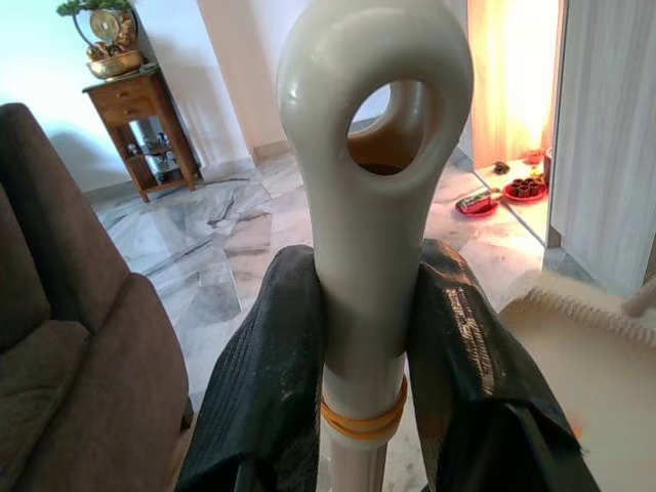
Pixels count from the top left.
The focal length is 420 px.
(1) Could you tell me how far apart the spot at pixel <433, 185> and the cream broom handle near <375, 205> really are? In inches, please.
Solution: Approximately 0.5 in.
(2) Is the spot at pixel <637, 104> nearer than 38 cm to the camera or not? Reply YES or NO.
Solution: NO.
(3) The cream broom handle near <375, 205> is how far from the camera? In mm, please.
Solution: Approximately 66 mm.
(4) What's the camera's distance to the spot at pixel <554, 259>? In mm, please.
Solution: Approximately 1278 mm.
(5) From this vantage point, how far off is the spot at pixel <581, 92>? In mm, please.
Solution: Approximately 993 mm.
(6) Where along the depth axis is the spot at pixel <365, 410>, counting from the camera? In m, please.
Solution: Approximately 0.101 m.
